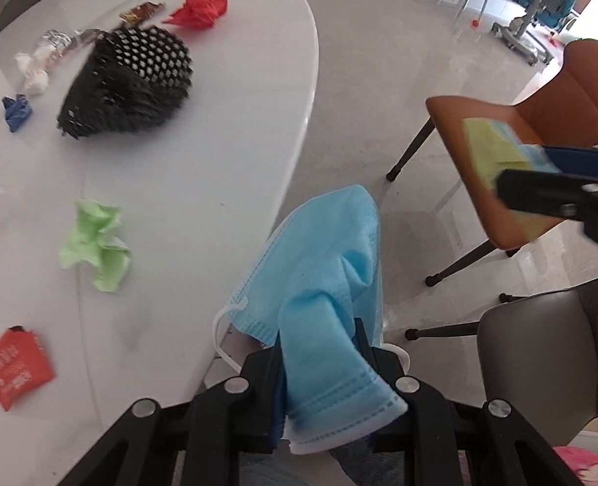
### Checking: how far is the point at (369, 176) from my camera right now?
It's 1.099m away.

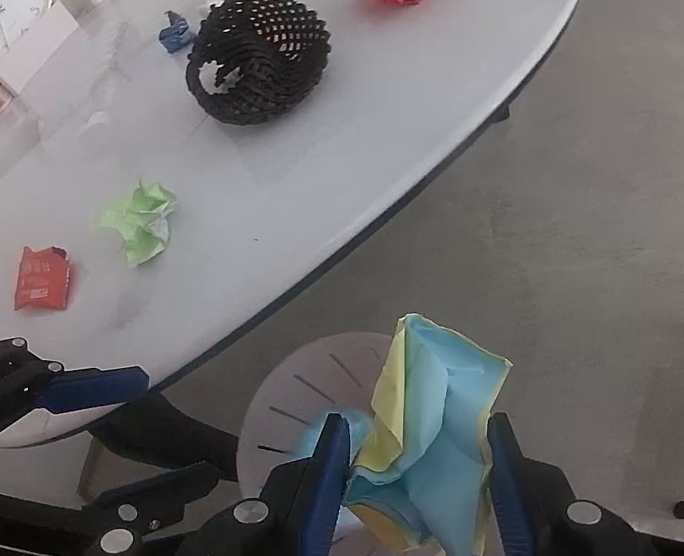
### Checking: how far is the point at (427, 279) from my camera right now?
It's 1.049m away.

